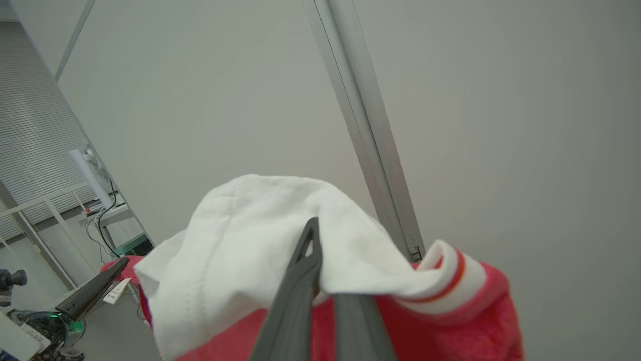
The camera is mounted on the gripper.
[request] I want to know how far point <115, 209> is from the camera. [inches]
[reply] 48.1 inches
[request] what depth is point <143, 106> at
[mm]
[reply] 649 millimeters
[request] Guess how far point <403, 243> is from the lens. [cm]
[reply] 47.9 centimeters
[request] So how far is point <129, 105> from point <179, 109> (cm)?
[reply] 21.5 centimeters
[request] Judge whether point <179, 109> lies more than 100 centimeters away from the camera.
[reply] nope
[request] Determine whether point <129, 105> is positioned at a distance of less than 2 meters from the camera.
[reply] yep
